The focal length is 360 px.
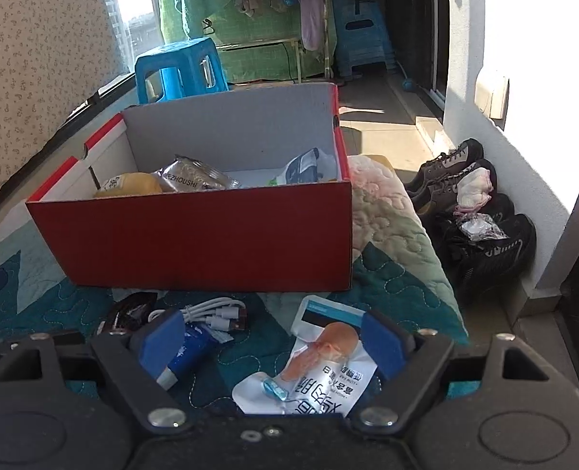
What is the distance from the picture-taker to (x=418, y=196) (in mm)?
887

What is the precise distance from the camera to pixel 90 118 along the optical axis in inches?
52.83

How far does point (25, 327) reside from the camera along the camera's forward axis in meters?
0.285

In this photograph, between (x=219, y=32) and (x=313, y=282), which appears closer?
(x=313, y=282)

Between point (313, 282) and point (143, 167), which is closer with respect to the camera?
point (313, 282)

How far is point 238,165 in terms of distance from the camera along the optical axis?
0.454 metres

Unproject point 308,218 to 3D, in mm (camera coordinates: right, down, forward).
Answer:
(13, -11, 242)

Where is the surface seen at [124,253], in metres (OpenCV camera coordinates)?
(-0.139, 0.016, 0.281)

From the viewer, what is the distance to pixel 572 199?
470mm

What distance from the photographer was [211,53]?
1.398 m

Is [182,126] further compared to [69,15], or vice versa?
[69,15]

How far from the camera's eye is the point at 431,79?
158.5 centimetres

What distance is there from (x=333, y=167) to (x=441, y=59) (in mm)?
1575

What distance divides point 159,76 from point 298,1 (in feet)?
2.620

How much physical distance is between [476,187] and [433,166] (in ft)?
0.639

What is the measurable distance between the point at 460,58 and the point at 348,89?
1039 mm

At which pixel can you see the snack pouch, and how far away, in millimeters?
[320,373], 222 millimeters

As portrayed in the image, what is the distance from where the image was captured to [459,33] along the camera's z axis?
0.844 meters
